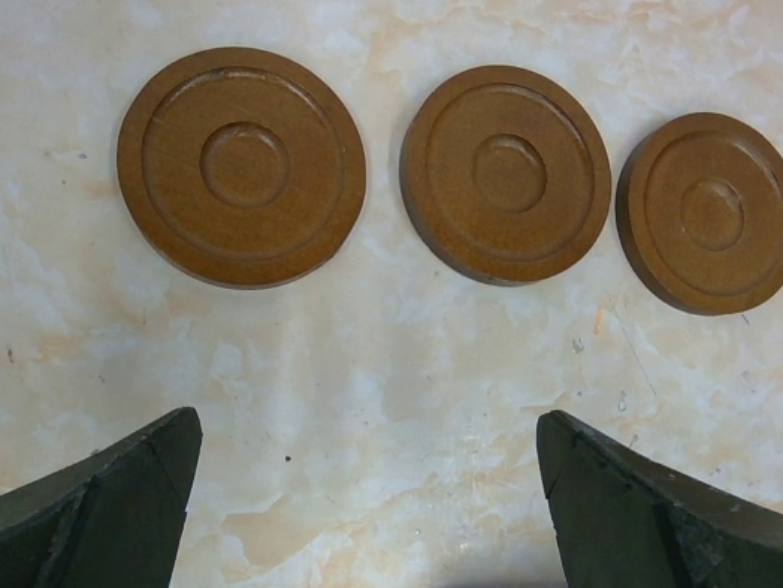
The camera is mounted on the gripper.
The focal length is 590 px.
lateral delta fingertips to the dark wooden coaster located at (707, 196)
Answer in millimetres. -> right by 183
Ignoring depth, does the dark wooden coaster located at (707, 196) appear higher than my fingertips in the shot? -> yes
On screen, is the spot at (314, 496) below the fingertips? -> yes
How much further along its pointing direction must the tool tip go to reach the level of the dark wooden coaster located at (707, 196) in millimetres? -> 187
